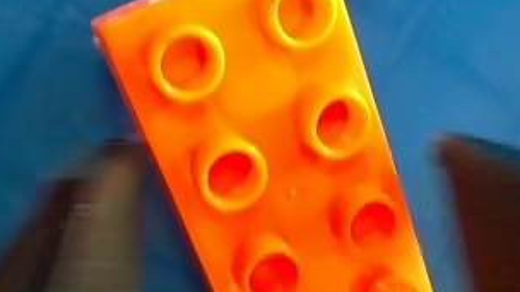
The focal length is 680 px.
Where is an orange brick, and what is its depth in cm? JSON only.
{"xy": [277, 207], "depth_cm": 9.4}
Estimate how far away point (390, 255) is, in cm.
9.7
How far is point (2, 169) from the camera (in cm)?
11.0
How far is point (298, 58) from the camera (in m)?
0.092
